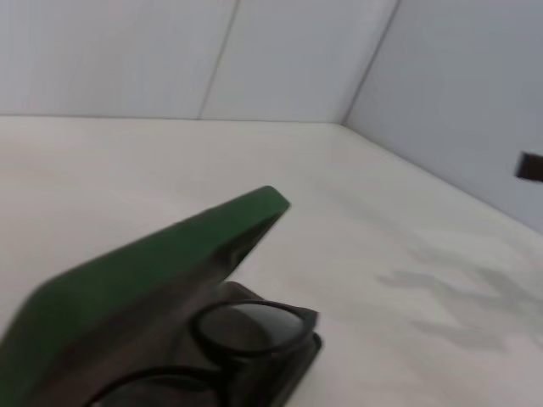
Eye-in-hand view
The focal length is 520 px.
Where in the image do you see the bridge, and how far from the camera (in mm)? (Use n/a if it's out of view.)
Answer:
(226, 363), 231 mm
